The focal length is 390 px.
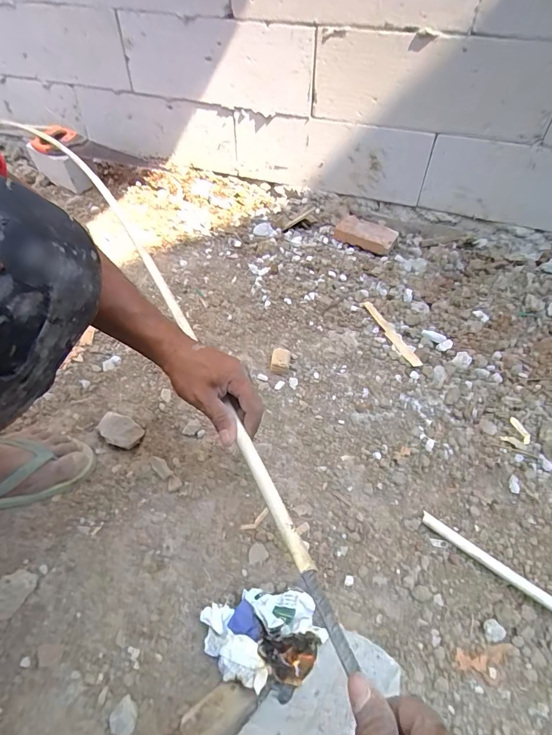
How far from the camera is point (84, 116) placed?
1467mm

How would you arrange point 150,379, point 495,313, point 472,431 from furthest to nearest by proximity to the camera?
point 495,313, point 150,379, point 472,431

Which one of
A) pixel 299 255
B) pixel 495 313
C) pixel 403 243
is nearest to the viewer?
pixel 495 313

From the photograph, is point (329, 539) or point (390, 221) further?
point (390, 221)

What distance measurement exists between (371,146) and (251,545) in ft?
3.639

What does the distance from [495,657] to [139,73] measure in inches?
69.05

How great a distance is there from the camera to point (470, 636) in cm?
48.5

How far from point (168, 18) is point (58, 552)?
1498 mm

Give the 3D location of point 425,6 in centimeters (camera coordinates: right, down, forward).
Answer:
(36.1, -87.1, 91.3)

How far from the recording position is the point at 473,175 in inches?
40.90

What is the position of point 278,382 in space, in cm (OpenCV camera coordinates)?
(0.5, 2.8, 74.0)

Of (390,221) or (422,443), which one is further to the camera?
(390,221)

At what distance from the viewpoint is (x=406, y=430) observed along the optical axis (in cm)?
67.0

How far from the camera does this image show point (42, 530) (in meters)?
0.528

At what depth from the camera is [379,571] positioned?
524 mm

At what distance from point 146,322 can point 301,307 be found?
1.702ft

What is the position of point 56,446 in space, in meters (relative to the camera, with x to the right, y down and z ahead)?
(-0.334, 0.120, 0.593)

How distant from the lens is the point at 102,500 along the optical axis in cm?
56.6

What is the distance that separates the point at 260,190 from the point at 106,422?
3.352 feet

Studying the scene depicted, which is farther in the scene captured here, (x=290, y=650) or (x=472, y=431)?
(x=472, y=431)

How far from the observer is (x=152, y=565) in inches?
20.18

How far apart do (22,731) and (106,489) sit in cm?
26.0

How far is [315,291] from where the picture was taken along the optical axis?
36.34 inches
